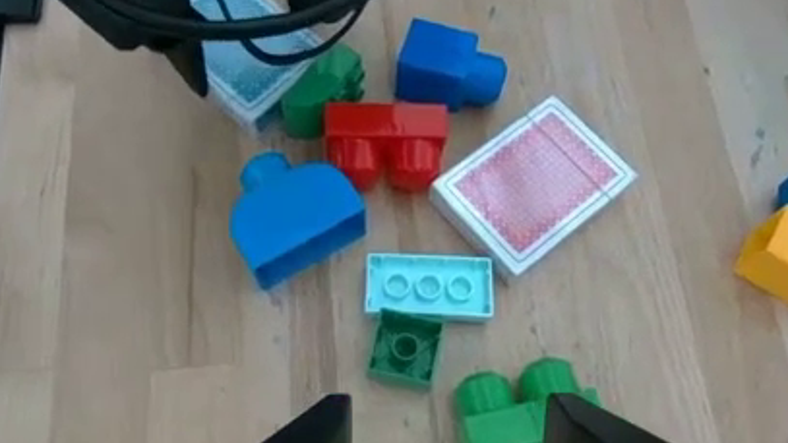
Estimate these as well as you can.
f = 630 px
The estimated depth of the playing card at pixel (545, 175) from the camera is 330 mm.
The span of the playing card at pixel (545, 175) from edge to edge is 64 mm.
